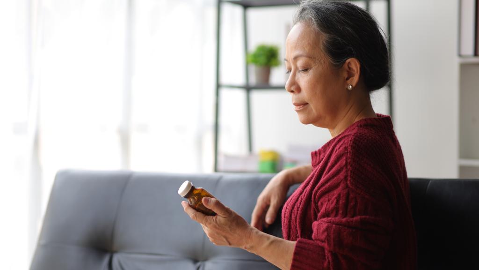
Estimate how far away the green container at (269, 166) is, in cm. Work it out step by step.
Edge pixels: (258, 166), (278, 166)
Physical size ~ 11.4 cm
Size in the image = 278 - 258 = 20 px
Focal length ~ 520 px
Distance from the camera = focal length * physical size / size in the image = 520 * 11.4 / 20 = 296.4 cm
